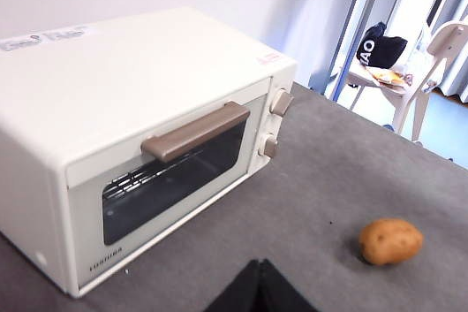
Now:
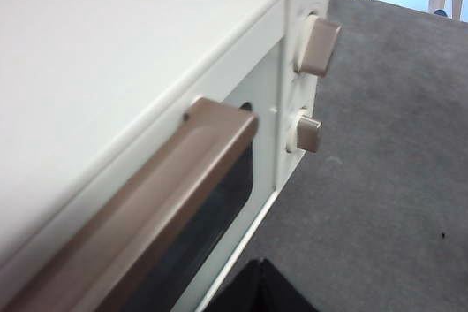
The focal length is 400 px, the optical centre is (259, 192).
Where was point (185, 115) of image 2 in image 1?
[225, 104]
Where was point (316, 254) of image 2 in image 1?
[260, 213]
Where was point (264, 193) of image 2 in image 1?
[240, 171]
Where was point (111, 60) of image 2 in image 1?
[204, 79]
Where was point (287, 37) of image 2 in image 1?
[268, 94]
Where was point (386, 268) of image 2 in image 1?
[295, 228]
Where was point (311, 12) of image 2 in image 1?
[281, 88]
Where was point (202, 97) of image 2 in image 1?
[232, 100]
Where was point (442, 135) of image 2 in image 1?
[348, 179]
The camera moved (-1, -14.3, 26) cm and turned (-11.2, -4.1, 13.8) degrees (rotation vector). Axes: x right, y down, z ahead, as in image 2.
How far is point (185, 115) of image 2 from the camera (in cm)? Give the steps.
Match in image 1: (225, 104)
Lens distortion: small
Corrected for the turn = (225, 104) rotated by (11.2, 4.1, -13.8) degrees = (221, 27)
Shift in y = 27 − 115 = -88 px
Pixels from centre = 27 − 192 = -165 px
Depth = (focal length × move down − pixels from centre × move ahead) ÷ shift = (400 × (-14.3) − (-165) × 26) ÷ (-88) = (-5720 − (-4290)) ÷ (-88) = -1430 ÷ (-88) = 16.2 cm
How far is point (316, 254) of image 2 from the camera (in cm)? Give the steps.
Match in image 1: (260, 213)
Lens distortion: small
Corrected for the turn = (260, 213) rotated by (11.2, 4.1, -13.8) degrees = (284, 131)
Shift in y = 131 − 254 = -123 px
Pixels from centre = 131 − 192 = -61 px
Depth = (focal length × move down − pixels from centre × move ahead) ÷ shift = (400 × (-14.3) − (-61) × 26) ÷ (-123) = (-5720 − (-1586)) ÷ (-123) = -4134 ÷ (-123) = 33.6 cm
